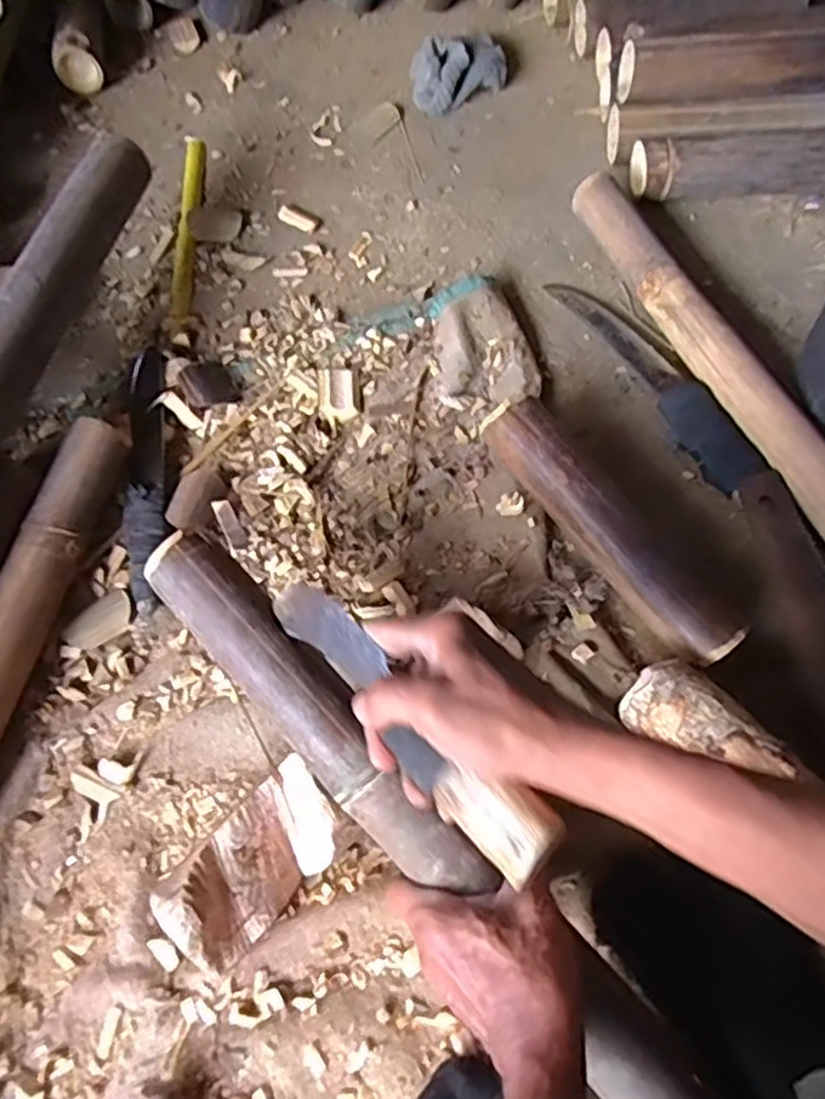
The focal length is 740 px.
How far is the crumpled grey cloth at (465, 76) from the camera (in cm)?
85.4
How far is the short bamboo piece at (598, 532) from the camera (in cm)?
61.0
